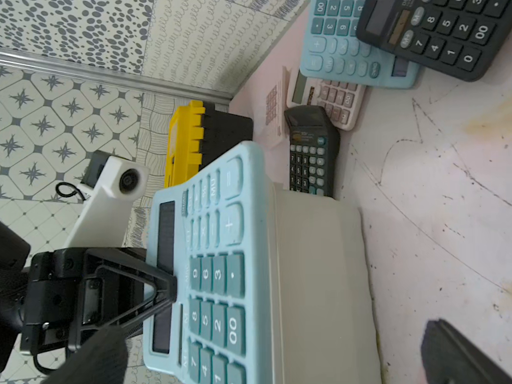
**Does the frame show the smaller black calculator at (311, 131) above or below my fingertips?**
above

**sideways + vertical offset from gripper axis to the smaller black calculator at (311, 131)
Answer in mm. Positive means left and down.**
-59, 102

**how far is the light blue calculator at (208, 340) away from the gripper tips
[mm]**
86

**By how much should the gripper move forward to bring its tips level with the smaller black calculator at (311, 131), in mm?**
396

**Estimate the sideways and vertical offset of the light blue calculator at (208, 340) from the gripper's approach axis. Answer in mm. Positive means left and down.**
33, 65

